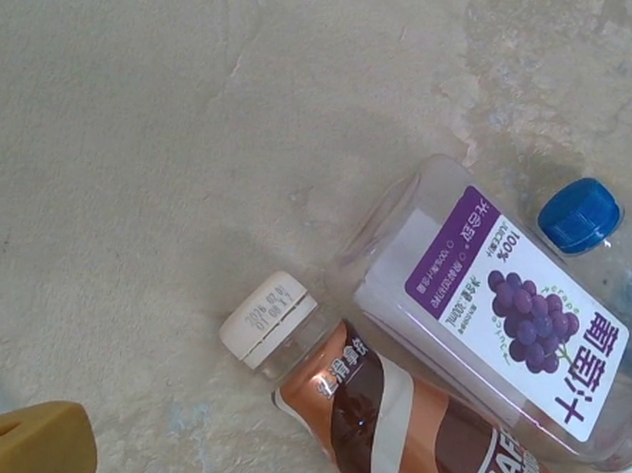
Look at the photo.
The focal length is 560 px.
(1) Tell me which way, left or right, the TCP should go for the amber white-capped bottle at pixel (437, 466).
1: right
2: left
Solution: 1
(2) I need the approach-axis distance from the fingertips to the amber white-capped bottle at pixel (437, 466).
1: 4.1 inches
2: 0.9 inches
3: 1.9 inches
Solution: 3
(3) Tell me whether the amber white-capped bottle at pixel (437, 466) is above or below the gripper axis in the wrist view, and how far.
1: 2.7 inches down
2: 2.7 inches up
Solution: 1
